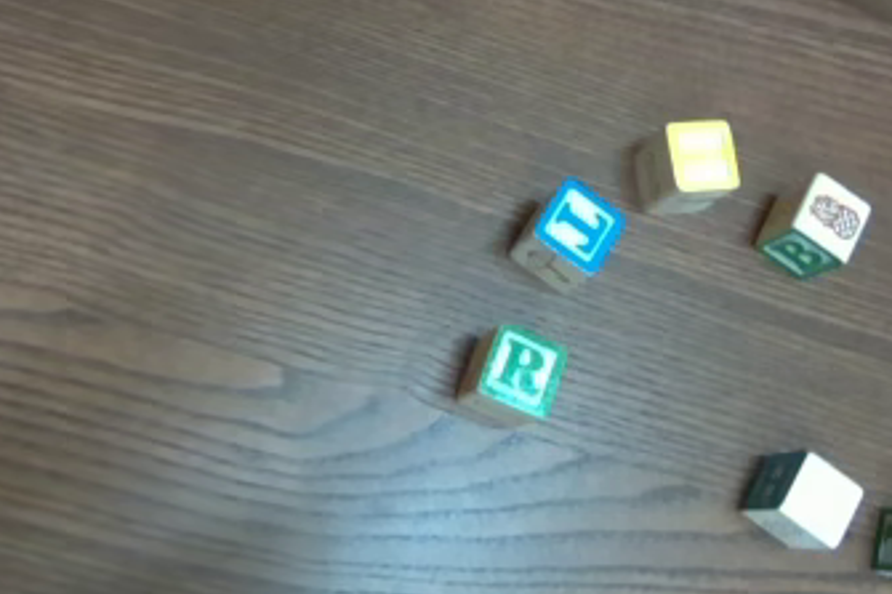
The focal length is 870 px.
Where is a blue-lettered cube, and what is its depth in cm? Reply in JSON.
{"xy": [576, 230], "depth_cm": 34.5}
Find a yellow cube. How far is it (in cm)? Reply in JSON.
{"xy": [688, 155], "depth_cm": 36.0}
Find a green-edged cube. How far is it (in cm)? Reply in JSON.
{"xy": [509, 382], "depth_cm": 33.2}
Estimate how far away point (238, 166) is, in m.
0.35
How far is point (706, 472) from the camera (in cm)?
38.0
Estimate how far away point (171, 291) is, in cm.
34.0
